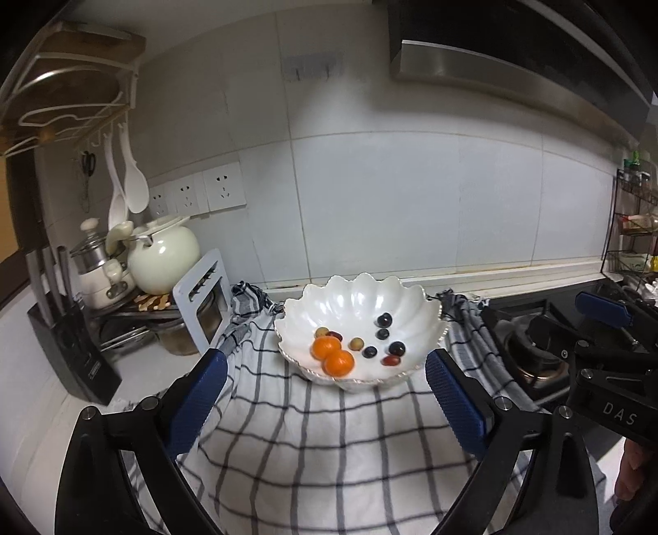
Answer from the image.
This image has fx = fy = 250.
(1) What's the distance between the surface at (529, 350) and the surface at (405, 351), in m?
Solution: 0.212 metres
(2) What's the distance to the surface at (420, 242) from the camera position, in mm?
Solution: 506 millimetres
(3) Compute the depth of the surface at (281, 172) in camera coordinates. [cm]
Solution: 44.7 centimetres
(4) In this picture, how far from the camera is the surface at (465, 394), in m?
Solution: 0.076 metres
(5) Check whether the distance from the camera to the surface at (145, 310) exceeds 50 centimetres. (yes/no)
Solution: no
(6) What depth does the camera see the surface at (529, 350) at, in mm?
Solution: 286 millimetres
